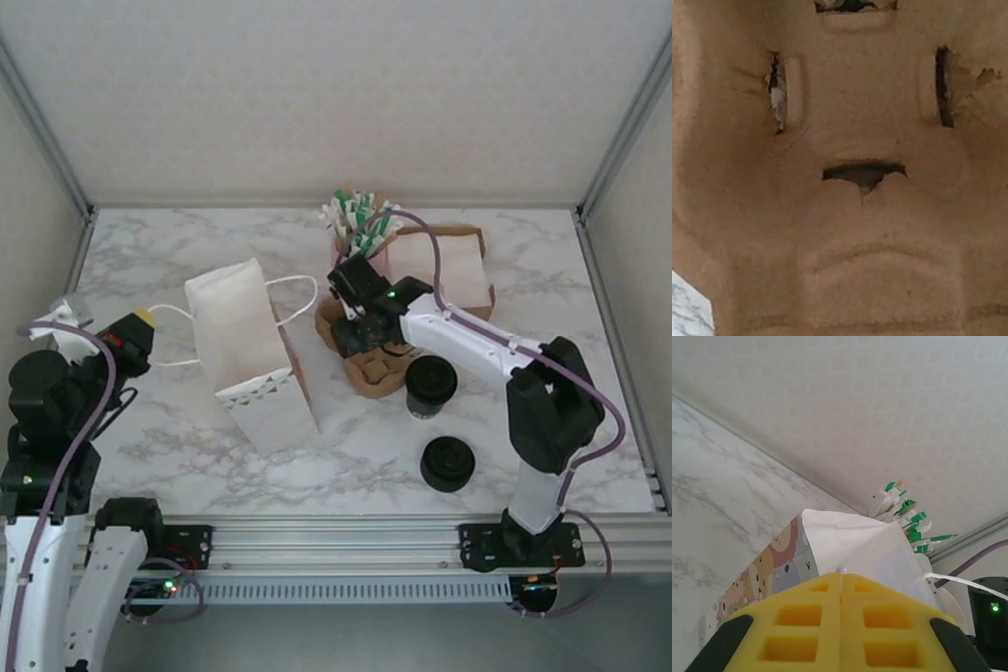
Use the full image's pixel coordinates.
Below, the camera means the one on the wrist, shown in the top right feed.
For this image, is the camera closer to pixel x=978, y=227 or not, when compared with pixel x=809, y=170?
yes
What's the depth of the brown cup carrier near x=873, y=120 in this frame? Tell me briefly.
The brown cup carrier near x=873, y=120 lies at roughly 6.3 in from the camera.
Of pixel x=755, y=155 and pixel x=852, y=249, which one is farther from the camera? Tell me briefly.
Of pixel x=852, y=249 and pixel x=755, y=155, the one with the larger depth is pixel x=755, y=155.
